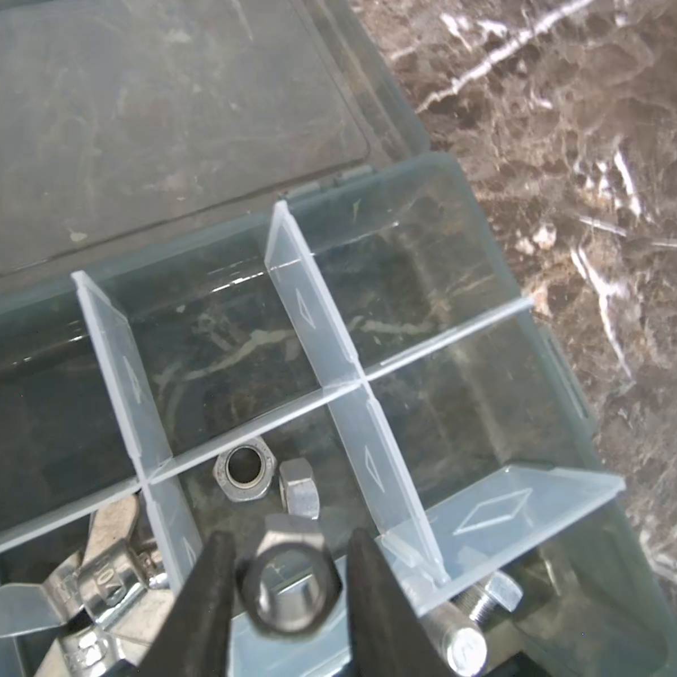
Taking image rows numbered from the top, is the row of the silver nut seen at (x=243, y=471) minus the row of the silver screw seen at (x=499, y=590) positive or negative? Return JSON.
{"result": "negative"}
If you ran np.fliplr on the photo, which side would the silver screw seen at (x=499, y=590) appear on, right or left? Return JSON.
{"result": "left"}
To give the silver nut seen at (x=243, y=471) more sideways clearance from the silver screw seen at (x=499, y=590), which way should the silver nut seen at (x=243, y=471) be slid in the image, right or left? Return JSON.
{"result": "left"}
